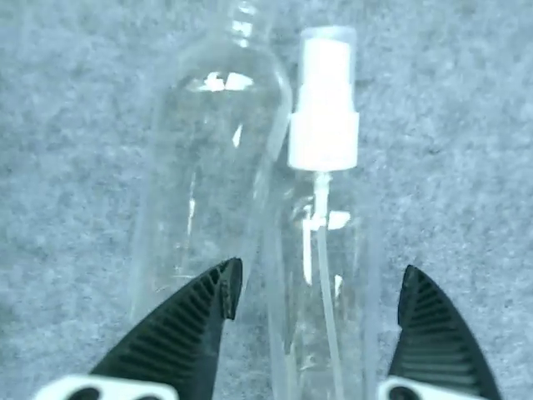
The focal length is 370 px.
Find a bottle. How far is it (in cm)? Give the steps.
Position in the image: (321, 256)
Edges: (269, 212), (373, 212)
Size in pixels = 373 - 269 = 104 px
Physical size ≈ 4.2 cm
Distance from the camera = focal length × physical size / size in pixels = 370 × 4.2 / 104 = 14.9 cm
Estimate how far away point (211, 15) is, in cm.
12.8
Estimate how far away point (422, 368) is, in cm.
8.1
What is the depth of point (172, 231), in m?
0.152
